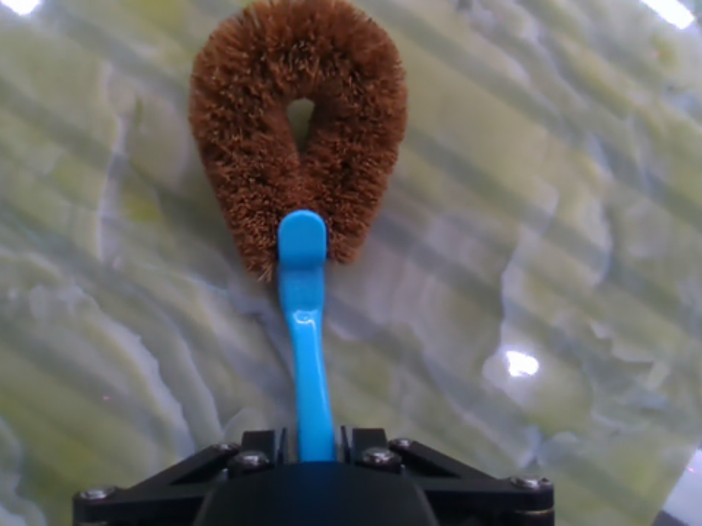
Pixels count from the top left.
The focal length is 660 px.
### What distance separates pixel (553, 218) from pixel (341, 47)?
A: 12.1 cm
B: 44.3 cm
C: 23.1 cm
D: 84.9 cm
A

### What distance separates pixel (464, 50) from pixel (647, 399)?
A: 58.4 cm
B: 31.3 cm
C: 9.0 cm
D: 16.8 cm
D

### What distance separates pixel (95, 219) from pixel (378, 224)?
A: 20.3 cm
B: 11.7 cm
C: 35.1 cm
B

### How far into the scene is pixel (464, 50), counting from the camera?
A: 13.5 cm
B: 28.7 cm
B

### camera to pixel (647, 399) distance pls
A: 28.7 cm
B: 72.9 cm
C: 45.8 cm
A

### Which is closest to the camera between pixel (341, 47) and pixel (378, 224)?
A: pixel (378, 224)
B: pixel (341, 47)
B

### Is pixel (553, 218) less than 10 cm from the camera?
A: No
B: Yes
A

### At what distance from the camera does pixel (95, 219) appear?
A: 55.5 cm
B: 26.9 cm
B

